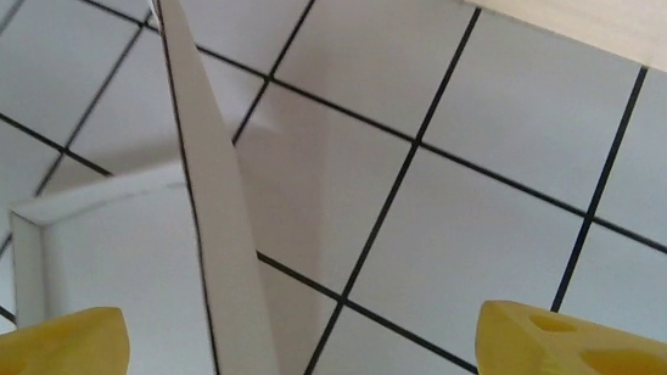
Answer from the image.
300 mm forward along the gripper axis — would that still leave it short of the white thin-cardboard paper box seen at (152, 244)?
Nope.
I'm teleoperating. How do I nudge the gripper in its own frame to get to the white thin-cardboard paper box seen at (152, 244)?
84 mm to the left, 104 mm down and 163 mm forward.
